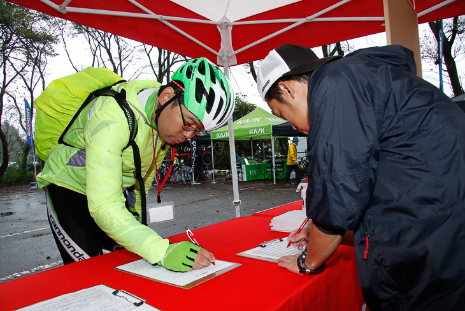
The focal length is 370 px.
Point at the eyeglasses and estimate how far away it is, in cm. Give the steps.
Location: (190, 126)
Edge pixels: (179, 103), (200, 135)
Size in the image = √((200 - 179)² + (135 - 103)²) = 38 px
Physical size ≈ 12.5 cm
Distance from the camera = focal length × physical size / size in the image = 370 × 12.5 / 38 = 121.7 cm
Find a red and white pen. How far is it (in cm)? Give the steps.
Location: (194, 239)
Edge pixels: (186, 229), (215, 265)
Size in the image = √((215 - 186)² + (265 - 229)²) = 46 px
Physical size ≈ 14.1 cm
Distance from the camera = focal length × physical size / size in the image = 370 × 14.1 / 46 = 113.4 cm
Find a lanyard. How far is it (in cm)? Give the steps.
Location: (157, 168)
Edge pixels: (152, 115), (160, 202)
Size in the image = √((160 - 152)² + (202 - 115)²) = 87 px
Physical size ≈ 30.7 cm
Distance from the camera = focal length × physical size / size in the image = 370 × 30.7 / 87 = 130.6 cm
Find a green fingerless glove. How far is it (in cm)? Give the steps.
Location: (179, 256)
Edge pixels: (158, 265), (199, 246)
Size in the image = √((199 - 158)² + (265 - 246)²) = 45 px
Physical size ≈ 11.5 cm
Distance from the camera = focal length × physical size / size in the image = 370 × 11.5 / 45 = 94.6 cm
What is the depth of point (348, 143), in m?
0.698
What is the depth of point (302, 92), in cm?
86.3
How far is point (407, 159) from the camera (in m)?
0.714
